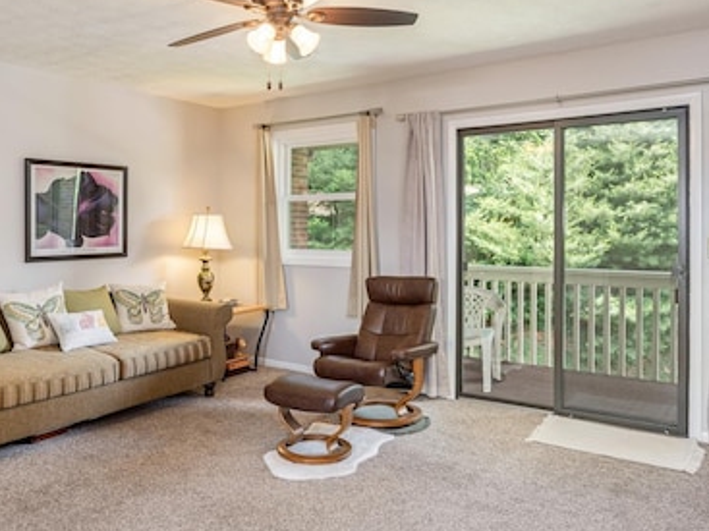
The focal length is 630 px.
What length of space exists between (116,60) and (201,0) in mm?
1410

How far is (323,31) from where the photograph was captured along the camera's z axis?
3.63m

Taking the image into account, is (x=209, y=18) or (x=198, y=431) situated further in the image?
(x=198, y=431)

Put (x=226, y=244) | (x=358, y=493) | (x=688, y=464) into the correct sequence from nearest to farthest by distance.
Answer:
1. (x=358, y=493)
2. (x=688, y=464)
3. (x=226, y=244)

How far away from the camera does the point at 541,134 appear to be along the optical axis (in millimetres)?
4480

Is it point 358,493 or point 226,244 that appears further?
point 226,244

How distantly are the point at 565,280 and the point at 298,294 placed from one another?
2.18 meters

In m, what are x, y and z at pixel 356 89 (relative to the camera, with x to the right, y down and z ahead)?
(0.00, -1.43, 5.08)

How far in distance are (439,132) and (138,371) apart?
8.90 feet

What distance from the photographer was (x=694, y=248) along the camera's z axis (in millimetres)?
3981

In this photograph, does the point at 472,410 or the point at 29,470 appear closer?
the point at 29,470

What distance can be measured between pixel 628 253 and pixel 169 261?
360cm

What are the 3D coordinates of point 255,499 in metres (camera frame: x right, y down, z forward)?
(-0.47, 1.08, 2.96)

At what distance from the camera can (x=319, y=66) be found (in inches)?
174

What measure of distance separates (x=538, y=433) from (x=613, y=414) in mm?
617

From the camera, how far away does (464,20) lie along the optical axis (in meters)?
3.48

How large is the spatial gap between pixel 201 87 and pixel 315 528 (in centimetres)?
359

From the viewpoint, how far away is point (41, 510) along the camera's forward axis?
108 inches

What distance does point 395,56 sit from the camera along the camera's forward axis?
4189 mm

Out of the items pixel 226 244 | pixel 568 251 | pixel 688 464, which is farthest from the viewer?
pixel 226 244

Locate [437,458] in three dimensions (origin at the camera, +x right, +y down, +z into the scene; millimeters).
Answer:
(440, 1054, 3590)

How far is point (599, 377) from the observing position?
4.45 metres

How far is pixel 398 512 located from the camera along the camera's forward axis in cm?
290
